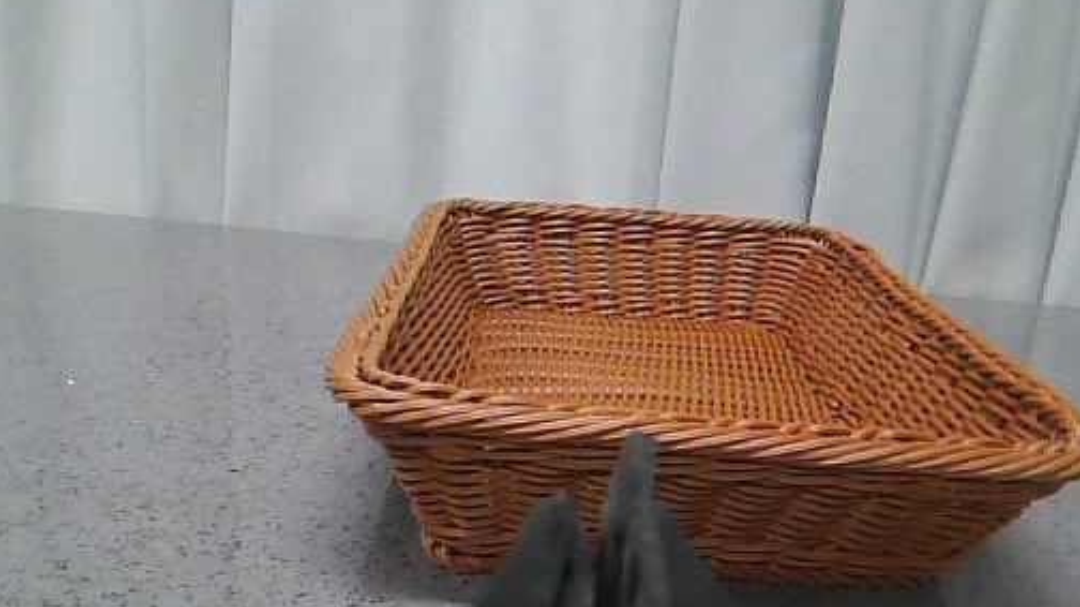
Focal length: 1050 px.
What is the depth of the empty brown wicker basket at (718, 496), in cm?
34.0
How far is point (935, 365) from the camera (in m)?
0.433
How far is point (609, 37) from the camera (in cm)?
74.3
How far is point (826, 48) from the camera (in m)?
0.757
